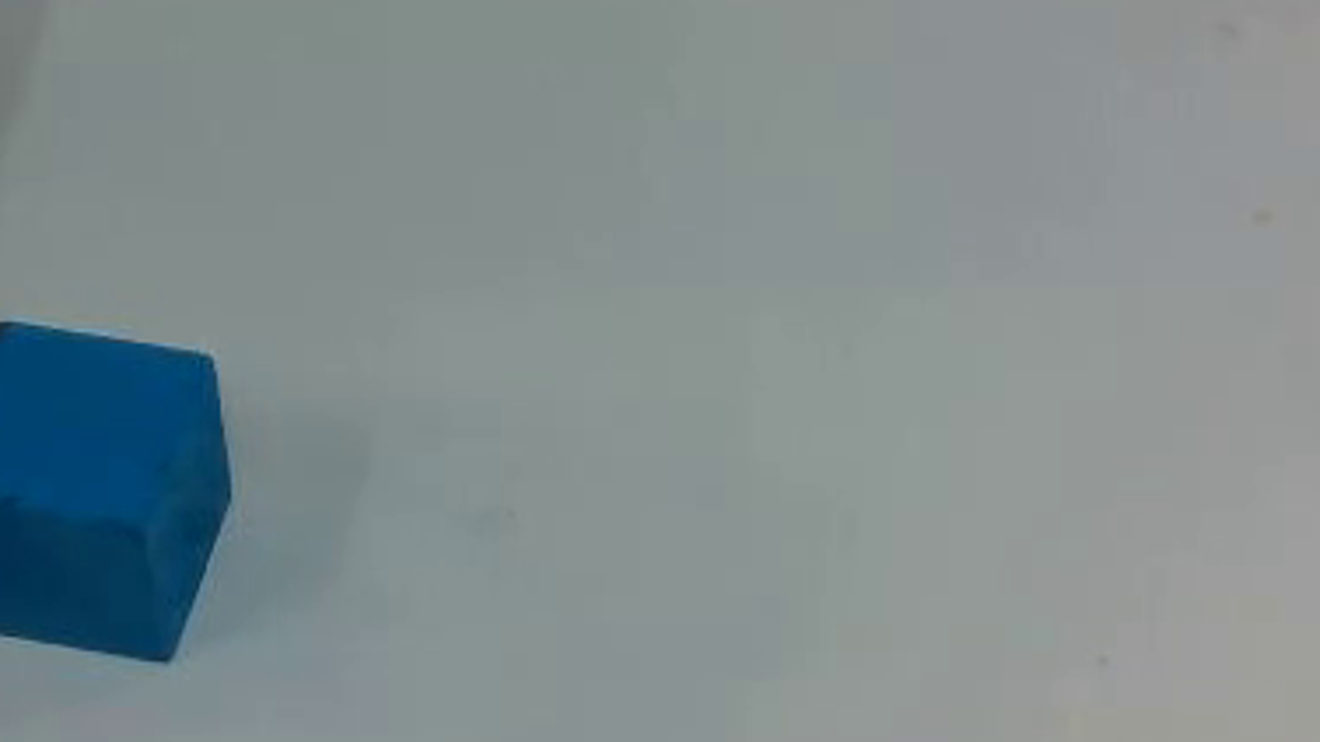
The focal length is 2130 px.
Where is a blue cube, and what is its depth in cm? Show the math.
Location: (75, 488)
Edge pixels: (49, 639), (99, 338)
Size in pixels = √((99 − 49)² + (639 − 338)²) = 305 px
Real size ≈ 6.7 cm
Distance = focal length × real size ÷ size in pixels = 2130 × 6.7 ÷ 305 = 46.8 cm
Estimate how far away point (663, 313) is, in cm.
53.4
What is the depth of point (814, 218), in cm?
55.4
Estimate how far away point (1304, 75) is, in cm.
58.8
